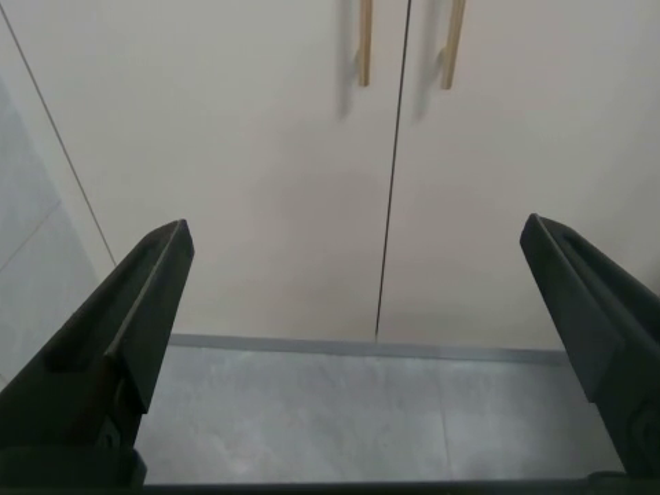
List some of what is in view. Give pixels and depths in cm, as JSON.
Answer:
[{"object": "double cabinet doors", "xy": [396, 206], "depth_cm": 53.8}]

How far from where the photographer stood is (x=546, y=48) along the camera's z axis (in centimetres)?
40.6

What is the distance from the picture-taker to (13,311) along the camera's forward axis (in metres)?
0.499

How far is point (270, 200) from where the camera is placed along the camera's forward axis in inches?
21.38

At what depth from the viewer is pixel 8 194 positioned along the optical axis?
481mm

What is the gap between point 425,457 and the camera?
0.702 meters

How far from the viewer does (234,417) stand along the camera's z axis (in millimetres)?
757

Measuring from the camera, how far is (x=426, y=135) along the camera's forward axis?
0.473m

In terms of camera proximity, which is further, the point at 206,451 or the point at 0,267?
the point at 206,451

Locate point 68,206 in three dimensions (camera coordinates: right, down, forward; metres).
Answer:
(-0.341, -0.053, 0.571)

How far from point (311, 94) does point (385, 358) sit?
0.544m

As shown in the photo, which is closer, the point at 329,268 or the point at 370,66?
the point at 370,66

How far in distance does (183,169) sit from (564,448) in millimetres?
713

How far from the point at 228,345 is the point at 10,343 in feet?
1.308

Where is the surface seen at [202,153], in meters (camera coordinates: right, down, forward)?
(-0.145, -0.106, 0.504)

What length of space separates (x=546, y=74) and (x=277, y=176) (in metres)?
0.296

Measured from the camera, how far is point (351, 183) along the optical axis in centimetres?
52.0
